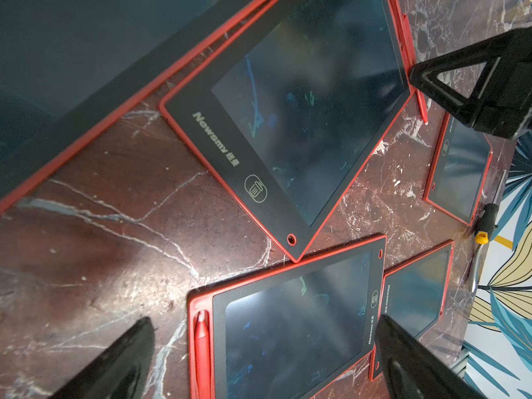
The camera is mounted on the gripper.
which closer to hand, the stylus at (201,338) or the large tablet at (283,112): the stylus
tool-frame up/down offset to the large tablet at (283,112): up: 6.8 cm
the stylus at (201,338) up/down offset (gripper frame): down: 5.5 cm
